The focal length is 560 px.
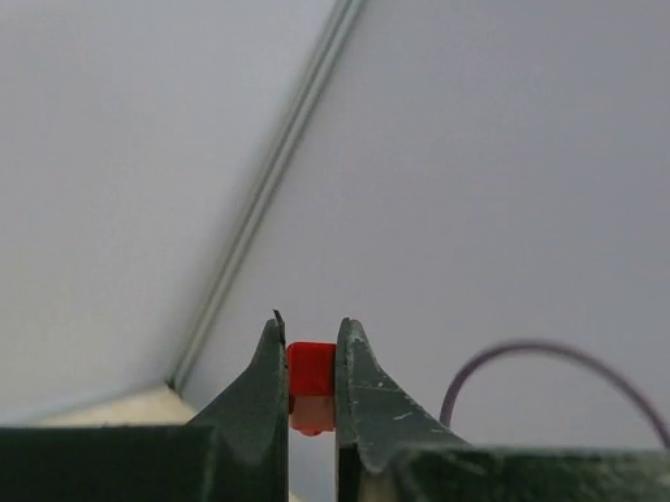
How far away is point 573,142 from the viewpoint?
0.72m

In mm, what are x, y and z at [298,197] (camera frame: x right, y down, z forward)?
(-59, -86, 900)

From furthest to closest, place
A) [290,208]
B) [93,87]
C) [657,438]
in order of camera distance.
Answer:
[290,208] > [657,438] > [93,87]

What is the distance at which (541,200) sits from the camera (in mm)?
744

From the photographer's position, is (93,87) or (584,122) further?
(584,122)

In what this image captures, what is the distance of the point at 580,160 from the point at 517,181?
81 millimetres

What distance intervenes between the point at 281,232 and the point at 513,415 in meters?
0.44

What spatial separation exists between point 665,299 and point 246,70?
23.76 inches

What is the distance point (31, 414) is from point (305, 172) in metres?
0.52

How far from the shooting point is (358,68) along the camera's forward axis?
0.85 m

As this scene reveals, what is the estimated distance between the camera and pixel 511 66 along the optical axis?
0.76 m

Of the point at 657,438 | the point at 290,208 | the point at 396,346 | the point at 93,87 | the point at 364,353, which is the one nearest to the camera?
the point at 364,353

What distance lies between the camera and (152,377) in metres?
0.94

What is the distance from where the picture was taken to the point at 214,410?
3.59 inches

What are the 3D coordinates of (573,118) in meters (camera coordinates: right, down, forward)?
(0.302, -0.168, 0.724)

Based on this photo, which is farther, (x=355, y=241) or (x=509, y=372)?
(x=355, y=241)

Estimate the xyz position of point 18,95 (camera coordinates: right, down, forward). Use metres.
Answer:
(-0.293, -0.144, 0.510)

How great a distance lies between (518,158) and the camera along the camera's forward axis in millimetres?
756

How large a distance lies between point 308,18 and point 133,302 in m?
0.48

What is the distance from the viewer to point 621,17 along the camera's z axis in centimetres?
69.9

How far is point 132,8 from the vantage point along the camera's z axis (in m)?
0.56

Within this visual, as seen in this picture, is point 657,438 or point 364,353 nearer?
point 364,353

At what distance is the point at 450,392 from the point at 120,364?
494 millimetres
